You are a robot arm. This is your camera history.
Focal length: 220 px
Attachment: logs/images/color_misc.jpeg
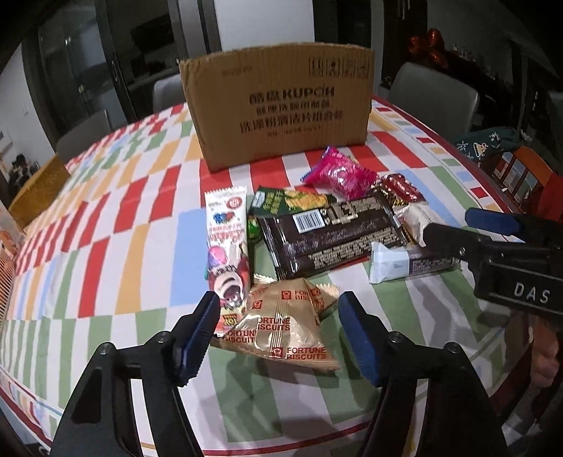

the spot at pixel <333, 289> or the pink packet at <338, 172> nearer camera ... The spot at pixel <333, 289>.
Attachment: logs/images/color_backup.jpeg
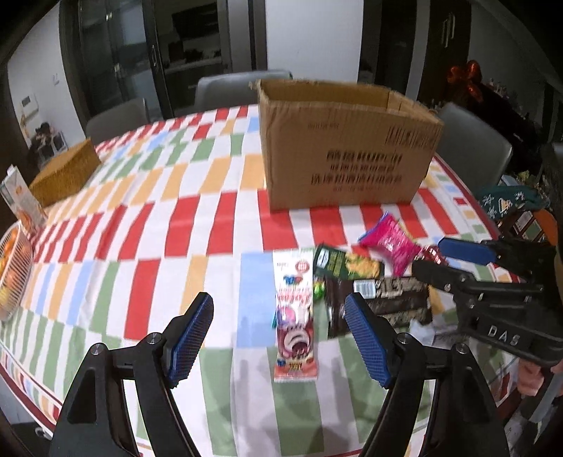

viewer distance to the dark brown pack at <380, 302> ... 19.4 cm.
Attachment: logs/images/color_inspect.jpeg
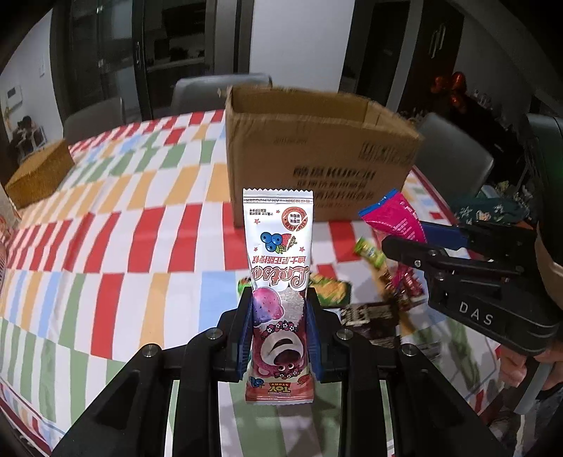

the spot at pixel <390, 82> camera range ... 193.1 cm.
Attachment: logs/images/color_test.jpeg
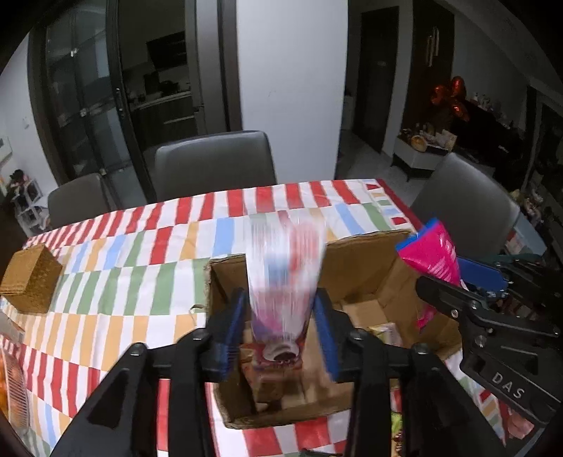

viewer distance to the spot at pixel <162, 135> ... 264.3 cm.
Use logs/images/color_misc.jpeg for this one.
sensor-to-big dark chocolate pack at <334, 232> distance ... 17.3 cm.
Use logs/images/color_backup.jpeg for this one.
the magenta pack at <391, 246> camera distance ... 22.5 cm.
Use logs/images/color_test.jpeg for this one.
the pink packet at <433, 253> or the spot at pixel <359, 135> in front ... The pink packet at <433, 253>.
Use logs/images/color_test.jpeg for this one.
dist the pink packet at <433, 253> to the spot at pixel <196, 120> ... 155.3 cm.
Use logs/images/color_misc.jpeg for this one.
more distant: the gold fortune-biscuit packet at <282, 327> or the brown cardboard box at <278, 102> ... The brown cardboard box.
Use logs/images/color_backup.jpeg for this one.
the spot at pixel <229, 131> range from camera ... 47.6 cm.
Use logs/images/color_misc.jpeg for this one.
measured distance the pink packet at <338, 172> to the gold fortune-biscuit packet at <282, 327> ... 16.0 cm.
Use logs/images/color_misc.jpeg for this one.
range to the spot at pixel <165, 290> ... 17.2 cm.
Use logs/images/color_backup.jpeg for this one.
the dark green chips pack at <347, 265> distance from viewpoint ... 23.1 cm.
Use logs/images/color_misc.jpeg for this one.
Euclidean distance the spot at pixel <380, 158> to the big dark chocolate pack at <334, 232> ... 17.5 cm.
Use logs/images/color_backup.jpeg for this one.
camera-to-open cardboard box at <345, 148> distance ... 21.9 cm.
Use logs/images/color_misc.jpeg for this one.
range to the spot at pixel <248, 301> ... 12.1 cm.
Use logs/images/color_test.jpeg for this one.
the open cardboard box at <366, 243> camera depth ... 21.7 cm.
